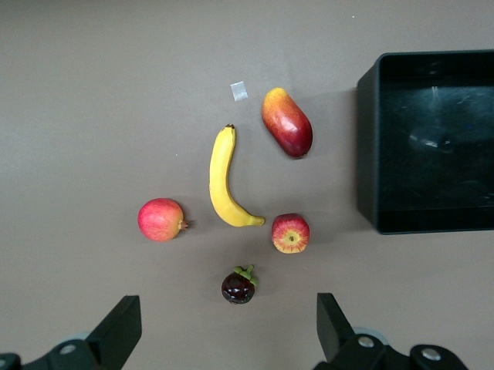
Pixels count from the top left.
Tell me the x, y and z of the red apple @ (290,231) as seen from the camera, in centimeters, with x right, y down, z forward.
(6.9, 7.3, 50.4)
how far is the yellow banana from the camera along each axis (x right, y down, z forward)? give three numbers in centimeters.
(-3.0, 4.6, 53.4)
